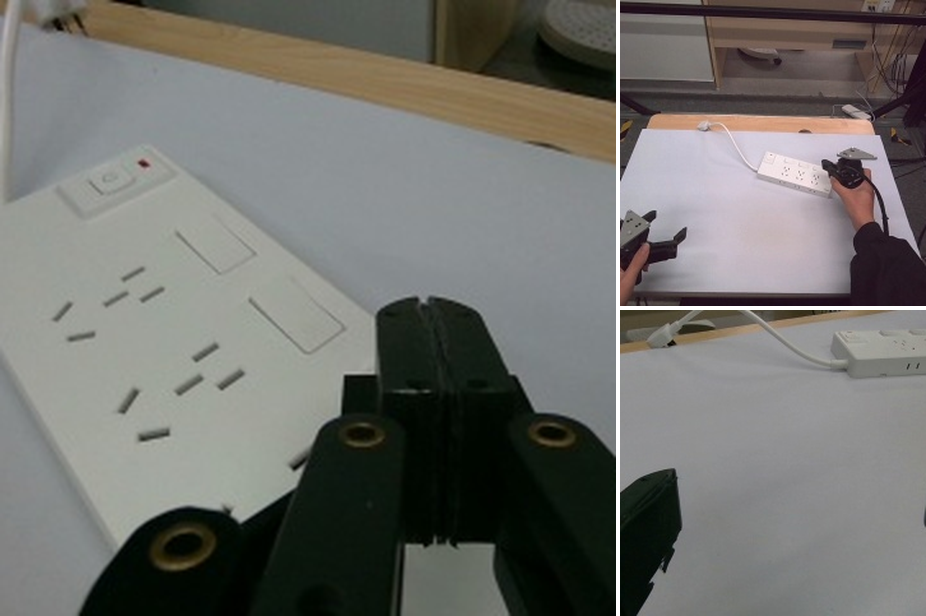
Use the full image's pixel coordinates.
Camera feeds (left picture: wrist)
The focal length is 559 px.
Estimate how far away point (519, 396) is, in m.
0.083
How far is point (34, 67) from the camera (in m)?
0.341
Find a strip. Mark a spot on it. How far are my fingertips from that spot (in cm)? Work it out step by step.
Where the fingertips would meet: at (417, 350), depth ≈ 11.2 cm
Strip: at (149, 347), depth ≈ 15.6 cm
Forward = object depth − fingertip depth = 15.6 − 11.2 = 4.4 cm
Right of the fingertips ≈ -7.1 cm
Down from the fingertips ≈ 0.3 cm
Distance = √(forward² + right² + down²) = √(4.4² + (-7.1)² + 0.3²) = 8.4 cm
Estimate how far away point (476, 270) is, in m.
0.206
